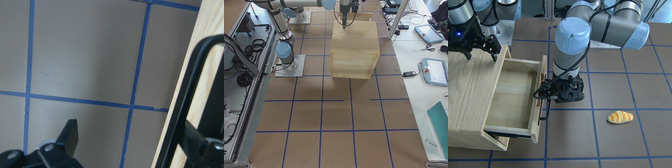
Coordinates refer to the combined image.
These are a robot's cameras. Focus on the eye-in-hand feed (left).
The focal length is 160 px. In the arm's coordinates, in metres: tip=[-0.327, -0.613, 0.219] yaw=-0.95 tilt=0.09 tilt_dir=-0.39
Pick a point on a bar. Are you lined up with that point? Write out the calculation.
Bar: at (189, 87)
Going straight down, the gripper lands at: (115, 85)
Gap right in the picture ≈ 0.043 m
Gap up in the picture ≈ 0.040 m
Picture right, in the arm's axes = (cos(yaw), sin(yaw)) = (cos(-0.95), sin(-0.95)) = (0.582, -0.813)
Picture up, in the arm's axes = (-sin(yaw), cos(yaw)) = (0.813, 0.582)
Move = gap right · picture right + gap up · picture up = 0.043 · (0.582, -0.813) + 0.040 · (0.813, 0.582) = (0.058, -0.012) m
New position = tip + move = (-0.327, -0.613) + (0.058, -0.012) = (-0.269, -0.625) m
Distance to move = √(0.058² + (-0.012)²) = 0.059 m
Lined up (within 0.02 m)? 0.059 ≥ 0.02, so no
